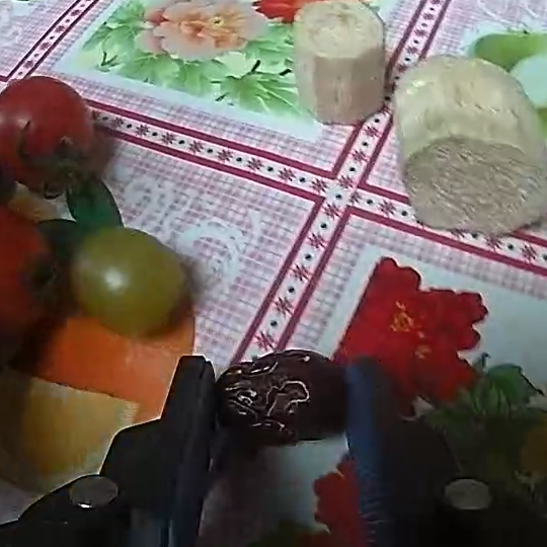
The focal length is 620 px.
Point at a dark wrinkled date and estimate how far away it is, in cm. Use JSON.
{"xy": [280, 396], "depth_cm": 11.2}
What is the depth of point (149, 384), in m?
0.134
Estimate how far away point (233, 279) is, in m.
0.147
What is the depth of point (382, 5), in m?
0.200
